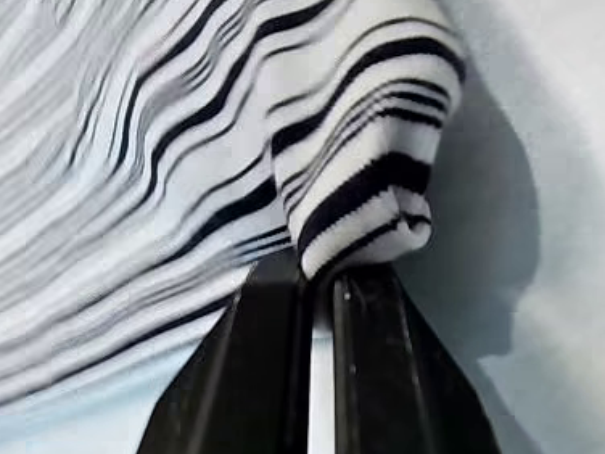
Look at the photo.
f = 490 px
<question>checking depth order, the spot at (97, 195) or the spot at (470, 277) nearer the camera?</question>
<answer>spot at (470, 277)</answer>
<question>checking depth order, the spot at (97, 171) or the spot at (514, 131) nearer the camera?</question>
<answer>spot at (514, 131)</answer>
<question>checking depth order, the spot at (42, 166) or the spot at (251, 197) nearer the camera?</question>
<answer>spot at (251, 197)</answer>
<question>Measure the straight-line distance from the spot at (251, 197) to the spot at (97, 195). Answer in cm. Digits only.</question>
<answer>7.4</answer>
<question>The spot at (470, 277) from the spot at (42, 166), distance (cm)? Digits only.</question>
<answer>17.9</answer>
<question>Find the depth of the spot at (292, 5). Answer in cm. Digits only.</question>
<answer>11.5</answer>
